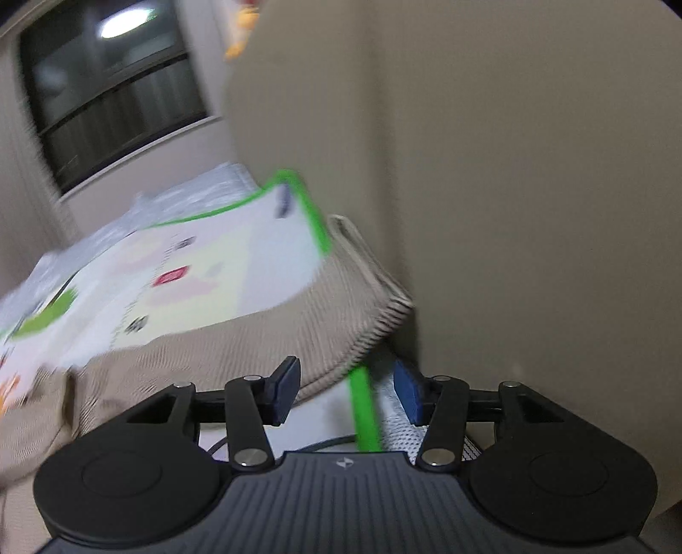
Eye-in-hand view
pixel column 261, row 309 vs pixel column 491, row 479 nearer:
pixel column 491, row 479
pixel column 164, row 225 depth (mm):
563
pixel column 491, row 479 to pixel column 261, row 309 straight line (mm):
243
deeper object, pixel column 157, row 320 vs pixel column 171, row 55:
pixel column 171, row 55
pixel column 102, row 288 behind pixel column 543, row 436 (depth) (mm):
360
